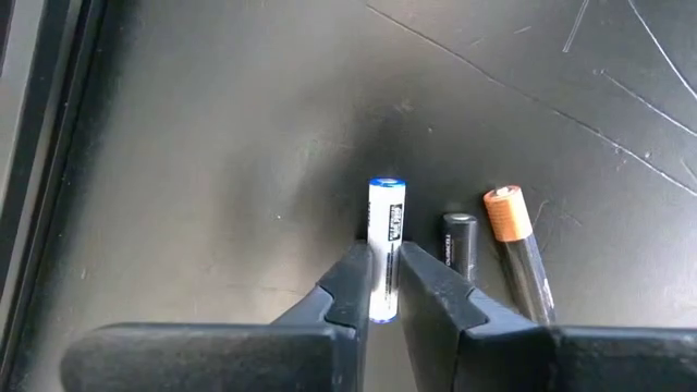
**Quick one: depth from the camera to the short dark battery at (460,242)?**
106 mm

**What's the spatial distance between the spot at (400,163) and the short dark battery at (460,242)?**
30 mm

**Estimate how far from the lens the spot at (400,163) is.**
107 mm

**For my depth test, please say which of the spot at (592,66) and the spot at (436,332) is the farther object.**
The spot at (592,66)

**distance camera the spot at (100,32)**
103 mm

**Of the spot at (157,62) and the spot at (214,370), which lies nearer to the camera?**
The spot at (214,370)

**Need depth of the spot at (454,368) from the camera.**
60 mm

